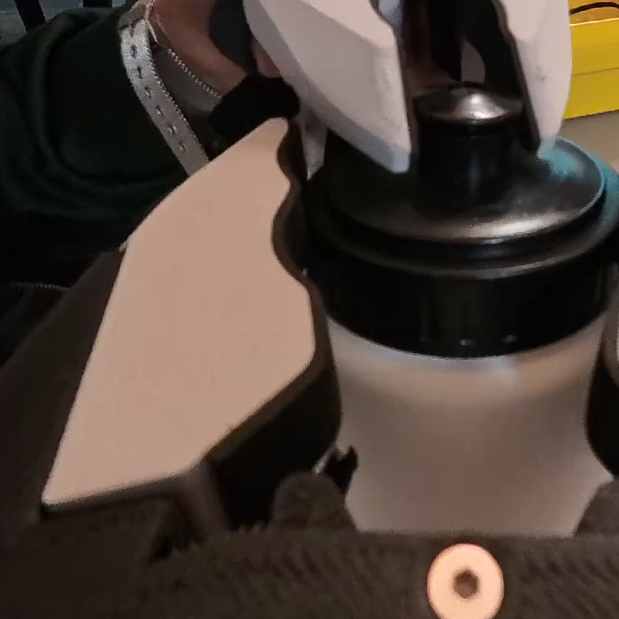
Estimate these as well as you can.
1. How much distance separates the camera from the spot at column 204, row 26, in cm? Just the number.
23
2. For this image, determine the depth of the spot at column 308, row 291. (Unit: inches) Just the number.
3
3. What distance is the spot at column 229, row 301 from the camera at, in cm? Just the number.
9
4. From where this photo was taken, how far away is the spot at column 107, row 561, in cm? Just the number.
7
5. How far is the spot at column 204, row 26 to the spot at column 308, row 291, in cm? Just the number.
18
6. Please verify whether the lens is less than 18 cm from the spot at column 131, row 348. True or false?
True
